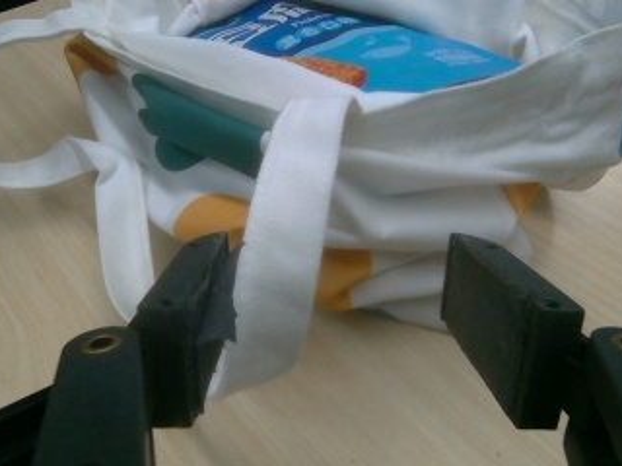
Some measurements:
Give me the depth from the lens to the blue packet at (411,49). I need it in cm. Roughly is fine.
Looks like 22 cm.

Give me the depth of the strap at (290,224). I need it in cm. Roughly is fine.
Looks like 10 cm.

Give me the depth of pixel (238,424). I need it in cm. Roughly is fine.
Looks like 19 cm.

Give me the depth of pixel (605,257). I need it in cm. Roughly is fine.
Looks like 25 cm.

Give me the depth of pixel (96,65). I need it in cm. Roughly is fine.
Looks like 25 cm.

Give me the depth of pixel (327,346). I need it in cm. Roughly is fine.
Looks like 22 cm.

